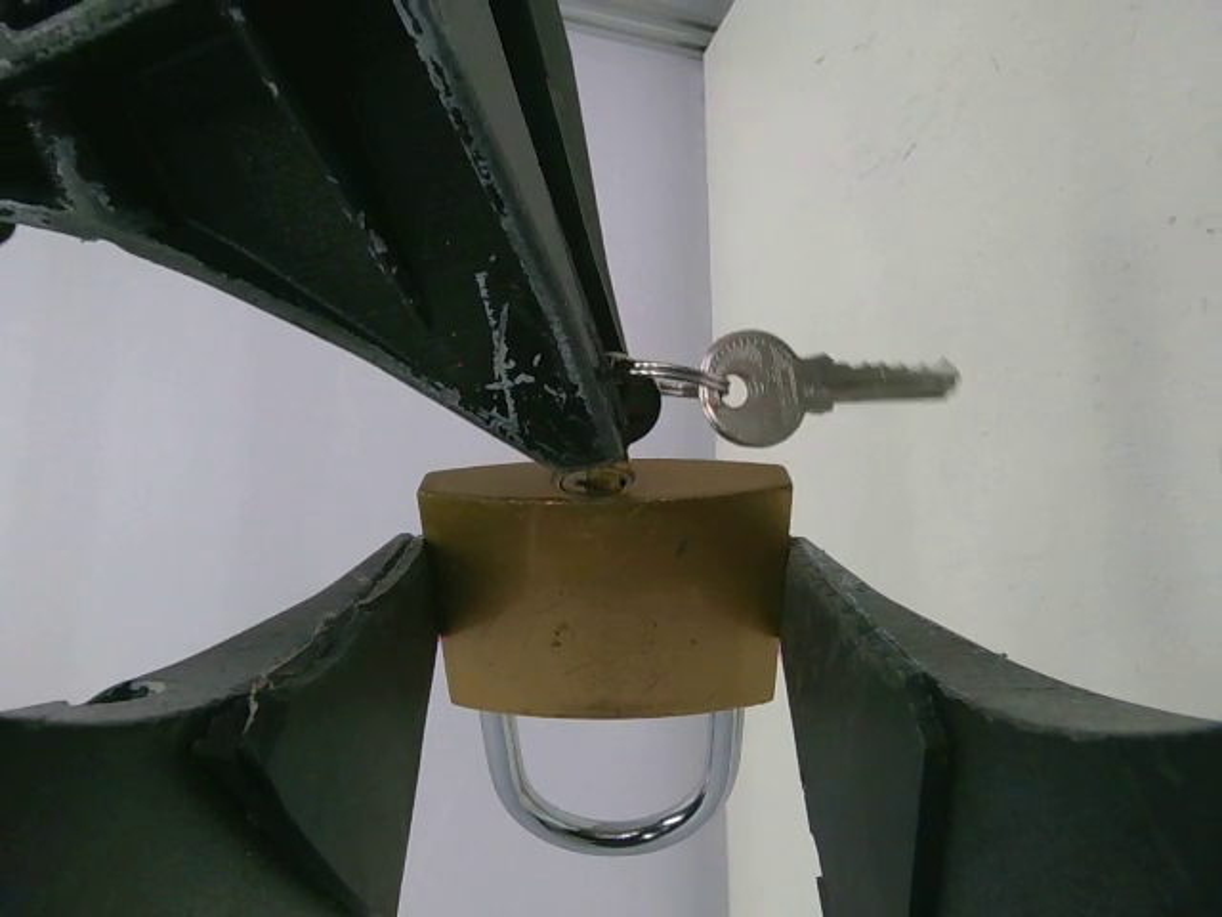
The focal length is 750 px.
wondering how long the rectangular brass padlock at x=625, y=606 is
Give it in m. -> 0.063 metres
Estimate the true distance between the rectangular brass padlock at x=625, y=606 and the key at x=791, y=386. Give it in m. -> 0.050 metres
